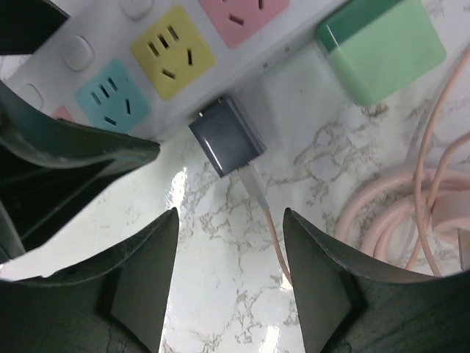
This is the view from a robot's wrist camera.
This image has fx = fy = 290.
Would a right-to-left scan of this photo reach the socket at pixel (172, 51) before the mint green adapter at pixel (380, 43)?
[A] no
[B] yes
[A]
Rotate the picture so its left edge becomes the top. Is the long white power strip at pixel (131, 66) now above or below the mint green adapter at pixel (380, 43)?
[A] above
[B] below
[A]
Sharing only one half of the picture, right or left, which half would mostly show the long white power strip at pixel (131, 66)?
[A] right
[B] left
[B]
